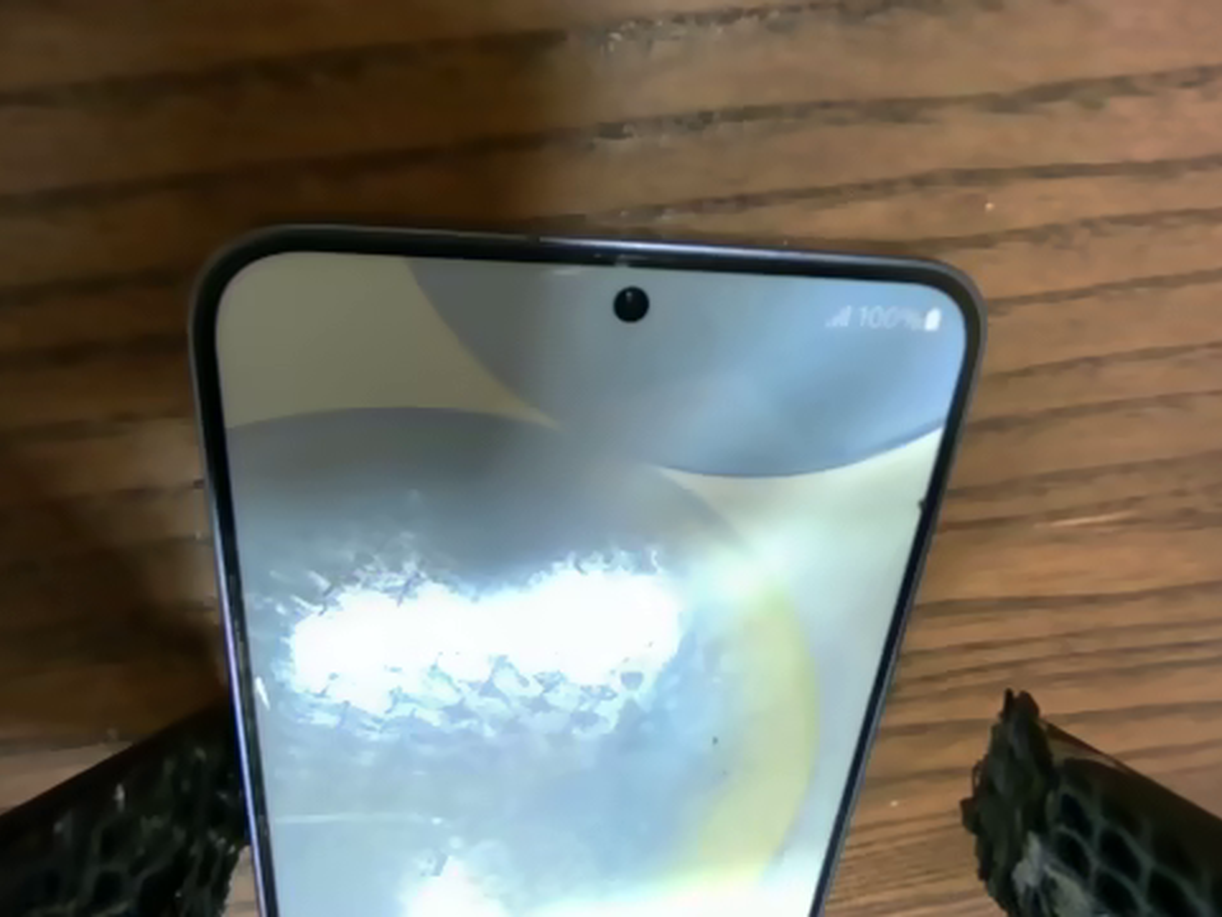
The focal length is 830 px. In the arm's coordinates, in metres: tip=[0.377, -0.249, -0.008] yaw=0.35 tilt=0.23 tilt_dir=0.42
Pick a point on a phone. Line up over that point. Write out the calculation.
Phone: pixel (581, 561)
Where the gripper would land: (607, 726)
Error right in the picture ≈ -0.002 m
Error up in the picture ≈ 0.023 m
Picture right, in the arm's axes = (cos(yaw), sin(yaw)) = (cos(0.35), sin(0.35)) = (0.939, 0.343)
Picture up, in the arm's axes = (-sin(yaw), cos(yaw)) = (-0.343, 0.939)
Move = error right * picture right + error up * picture up = -0.002 * (0.939, 0.343) + 0.023 * (-0.343, 0.939) = (-0.010, 0.021) m
Target = tip + move = (0.377, -0.249) + (-0.010, 0.021) = (0.367, -0.228) m
Length of the move = sqrt((-0.010)^2 + 0.021^2) = 0.023 m
Already lined up (within 0.02 m)? 0.023 >= 0.02, so no
